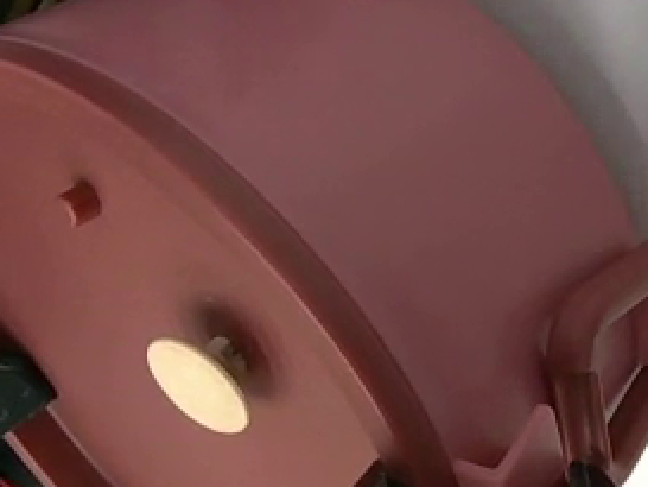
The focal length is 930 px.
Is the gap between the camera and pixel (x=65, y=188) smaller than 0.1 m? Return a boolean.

false

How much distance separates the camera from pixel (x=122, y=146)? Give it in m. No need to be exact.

The depth of pixel (x=122, y=146) is 0.13 m.

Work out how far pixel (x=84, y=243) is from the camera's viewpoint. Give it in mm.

The camera sees pixel (x=84, y=243) at a depth of 178 mm.

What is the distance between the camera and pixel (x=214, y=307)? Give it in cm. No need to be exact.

The camera sees pixel (x=214, y=307) at a depth of 16 cm.

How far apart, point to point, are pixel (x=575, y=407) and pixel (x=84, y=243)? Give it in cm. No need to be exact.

Going straight from pixel (x=575, y=407) to pixel (x=84, y=243) covers 9 cm.

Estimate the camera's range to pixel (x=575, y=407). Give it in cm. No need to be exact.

Pixel (x=575, y=407) lies at roughly 14 cm from the camera.

